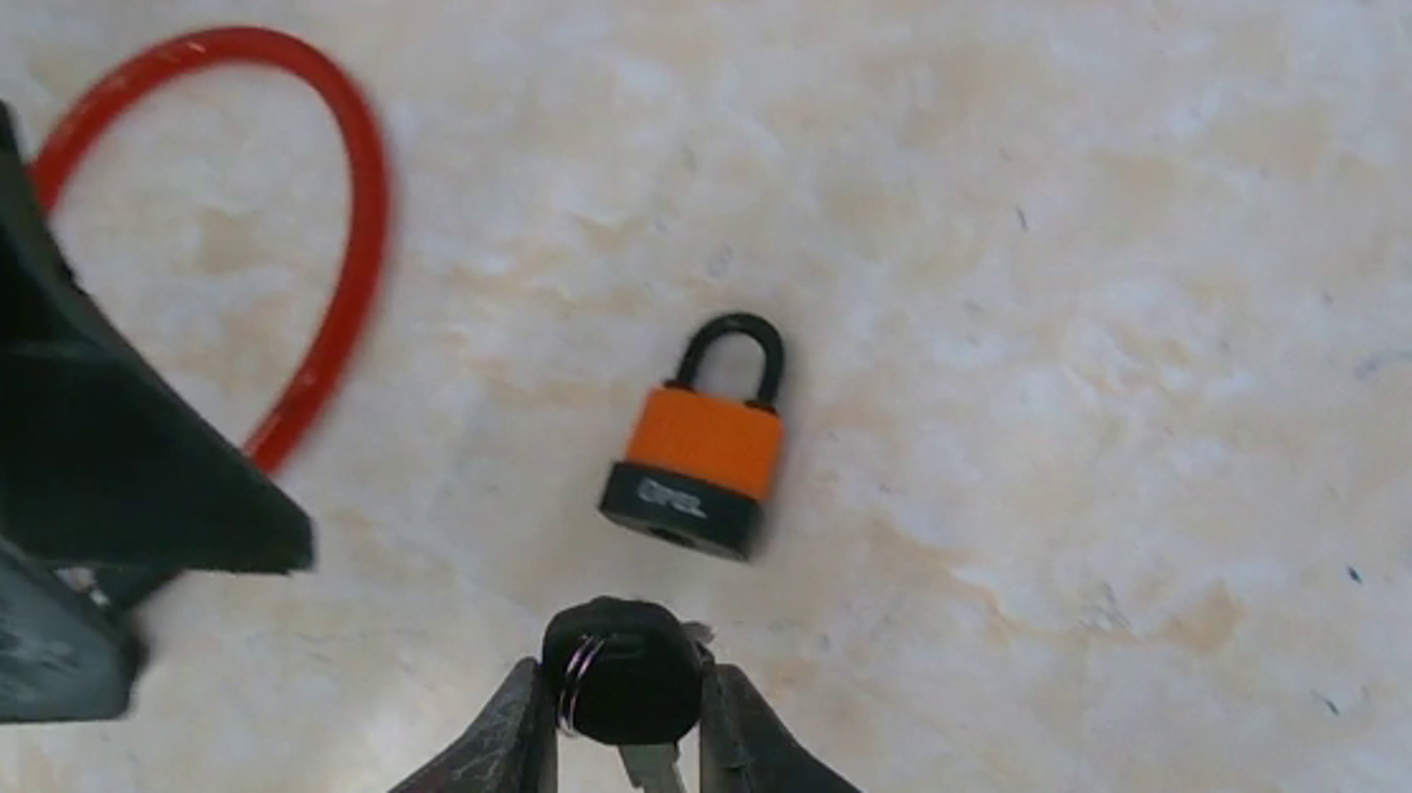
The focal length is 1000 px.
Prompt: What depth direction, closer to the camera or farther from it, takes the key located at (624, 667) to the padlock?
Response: farther

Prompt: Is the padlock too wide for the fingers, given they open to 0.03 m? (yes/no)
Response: yes

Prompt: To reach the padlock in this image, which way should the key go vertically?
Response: up

